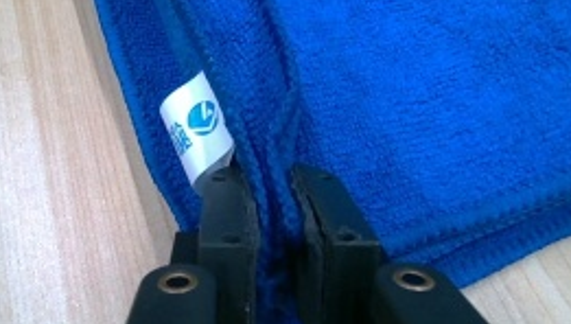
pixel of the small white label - 197,125
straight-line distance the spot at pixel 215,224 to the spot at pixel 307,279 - 1.8 centimeters
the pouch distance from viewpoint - Not in frame
